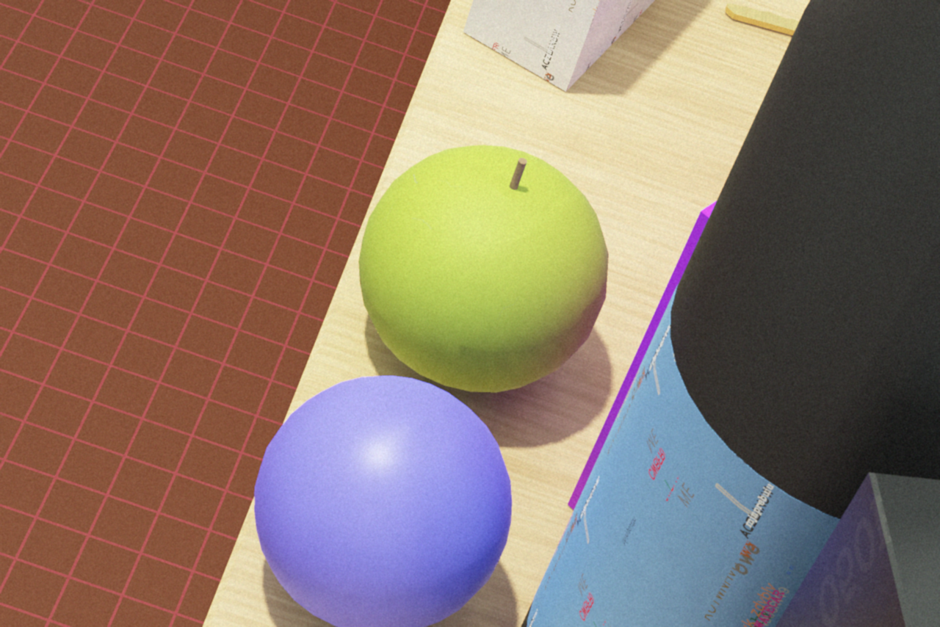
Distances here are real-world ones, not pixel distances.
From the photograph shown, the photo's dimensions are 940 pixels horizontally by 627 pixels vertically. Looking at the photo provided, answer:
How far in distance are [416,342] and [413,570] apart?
93 millimetres

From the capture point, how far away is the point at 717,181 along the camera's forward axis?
73.5cm

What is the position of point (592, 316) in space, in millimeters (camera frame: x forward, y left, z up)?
(618, -35, -1)

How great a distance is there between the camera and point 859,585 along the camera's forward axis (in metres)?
0.39

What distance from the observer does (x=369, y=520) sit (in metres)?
0.53

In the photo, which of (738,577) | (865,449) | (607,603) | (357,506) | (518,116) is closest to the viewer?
(865,449)

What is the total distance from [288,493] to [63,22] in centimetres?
167.1

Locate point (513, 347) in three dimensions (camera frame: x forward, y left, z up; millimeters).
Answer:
(603, -12, -9)

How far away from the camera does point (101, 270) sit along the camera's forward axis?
1927 millimetres

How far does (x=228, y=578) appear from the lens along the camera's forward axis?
576 mm

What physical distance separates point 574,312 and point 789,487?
18.4 cm

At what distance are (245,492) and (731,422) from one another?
1.39 meters

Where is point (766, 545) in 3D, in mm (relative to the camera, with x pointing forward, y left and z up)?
(442, -60, -47)

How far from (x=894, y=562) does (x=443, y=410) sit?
0.627ft

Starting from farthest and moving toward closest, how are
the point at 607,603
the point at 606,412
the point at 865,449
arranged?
the point at 606,412
the point at 607,603
the point at 865,449

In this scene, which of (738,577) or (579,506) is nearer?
(738,577)

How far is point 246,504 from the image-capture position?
1792 mm

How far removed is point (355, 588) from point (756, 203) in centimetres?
17.2

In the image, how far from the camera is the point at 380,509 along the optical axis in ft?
1.73

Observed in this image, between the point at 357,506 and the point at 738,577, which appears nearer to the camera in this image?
the point at 738,577

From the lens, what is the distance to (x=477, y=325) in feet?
1.96

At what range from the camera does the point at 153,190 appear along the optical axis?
6.597ft

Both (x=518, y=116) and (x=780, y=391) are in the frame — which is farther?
(x=518, y=116)
